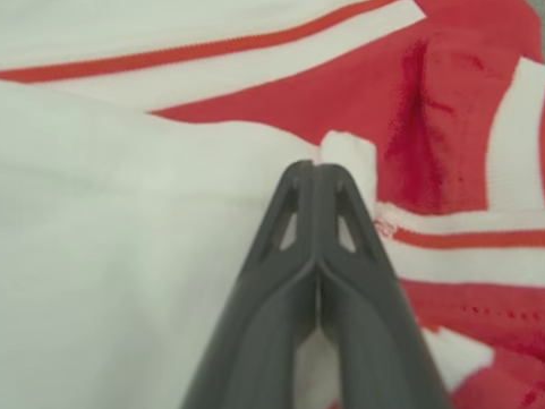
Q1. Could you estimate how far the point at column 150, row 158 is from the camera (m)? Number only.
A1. 0.11

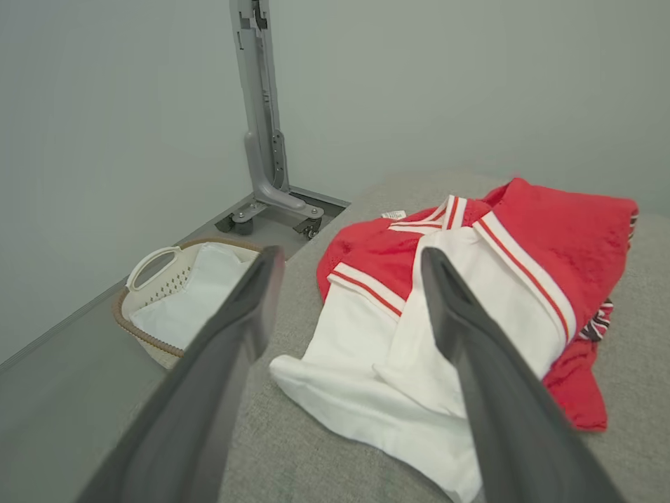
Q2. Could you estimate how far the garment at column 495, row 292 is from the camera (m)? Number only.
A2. 0.20

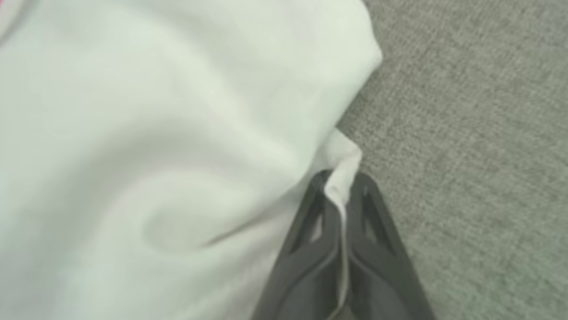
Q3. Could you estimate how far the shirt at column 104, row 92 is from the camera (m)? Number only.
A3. 0.08

